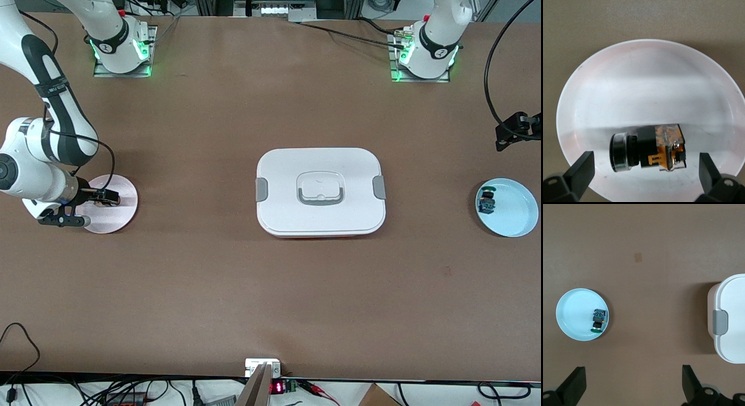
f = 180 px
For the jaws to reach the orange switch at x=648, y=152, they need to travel 0.1 centimetres right, 0.8 centimetres up and 0.8 centimetres back.
